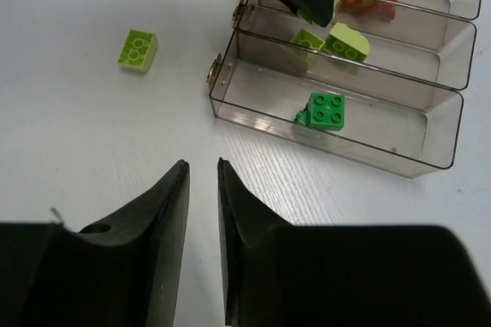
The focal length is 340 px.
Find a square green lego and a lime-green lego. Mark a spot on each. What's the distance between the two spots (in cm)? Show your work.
Square green lego: at (326, 108), depth ≈ 31.9 cm
Lime-green lego: at (142, 44), depth ≈ 39.6 cm
Difference in the image plane ≈ 20.9 cm
Depth difference = 39.6 - 31.9 = 7.7 cm
Straight-line distance = sqrt(difference in the image plane^2 + depth difference^2) = sqrt(20.9^2 + 7.7^2) = 22.3 cm
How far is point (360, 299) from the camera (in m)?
0.030
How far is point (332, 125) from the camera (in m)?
0.315
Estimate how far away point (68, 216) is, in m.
0.357
